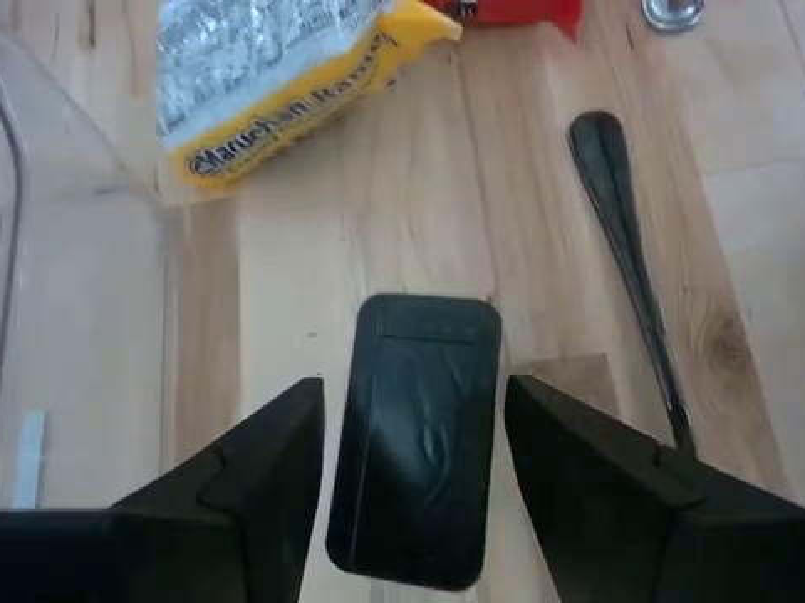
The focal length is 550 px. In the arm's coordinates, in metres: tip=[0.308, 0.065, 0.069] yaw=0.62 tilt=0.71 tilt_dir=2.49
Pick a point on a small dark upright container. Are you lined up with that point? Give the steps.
Small dark upright container: at (413, 436)
Spot straight below the gripper: (424, 401)
Offset right in the picture ≈ -0.002 m
Offset up in the picture ≈ -0.007 m
Picture right, in the arm's axes = (cos(yaw), sin(yaw)) = (cos(0.62), sin(0.62)) = (0.814, 0.581)
Picture up, in the arm's axes = (-sin(yaw), cos(yaw)) = (-0.581, 0.814)
Move = offset right × picture right + offset up × picture up = -0.002 × (0.814, 0.581) + (-0.007) × (-0.581, 0.814) = (0.002, -0.007) m
New position = tip + move = (0.308, 0.065) + (0.002, -0.007) = (0.310, 0.058) m
Distance to move = √(0.002² + (-0.007)²) = 0.007 m
Lined up (within 0.02 m)? 0.007 < 0.02, so yes
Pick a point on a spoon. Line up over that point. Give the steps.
Spoon: at (623, 252)
Spot straight below the gripper: (424, 401)
Offset right in the picture ≈ 0.058 m
Offset up in the picture ≈ 0.063 m
Picture right, in the arm's axes = (cos(yaw), sin(yaw)) = (cos(0.62), sin(0.62)) = (0.814, 0.581)
Picture up, in the arm's axes = (-sin(yaw), cos(yaw)) = (-0.581, 0.814)
Move = offset right × picture right + offset up × picture up = 0.058 × (0.814, 0.581) + 0.063 × (-0.581, 0.814) = (0.011, 0.085) m
New position = tip + move = (0.308, 0.065) + (0.011, 0.085) = (0.319, 0.150) m
Distance to move = √(0.011² + 0.085²) = 0.086 m
Lined up to begin with (within 0.02 m)? 0.086 ≥ 0.02, so no
